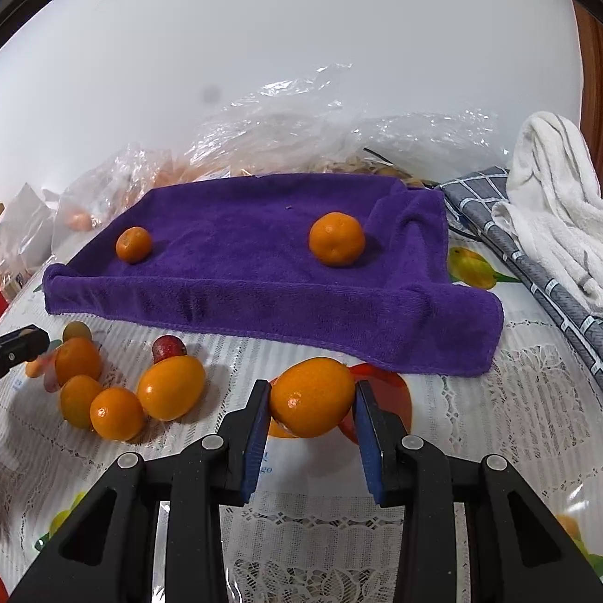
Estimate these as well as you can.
<question>Starting from the centre of the picture, which direction leads toward the oval orange fruit at 168,390, left or right?
A. left B. right</question>
<answer>A</answer>
<question>The oval orange fruit at 168,390 gets reached by a sideways scan starting at the image centre if the scan goes which way, left or right?
A. left B. right</question>
<answer>A</answer>
<question>Assuming they are the same real size, which would fill less of this camera's frame, the oval orange fruit at 168,390 or the small orange fruit at 336,235?
A. the small orange fruit B. the oval orange fruit</question>
<answer>A</answer>
<question>If the camera faces along -z, as in OpenGL, which would have the larger z coordinate, the small orange fruit at 336,235 or the oval orange fruit at 168,390?
A. the small orange fruit B. the oval orange fruit</question>
<answer>B</answer>
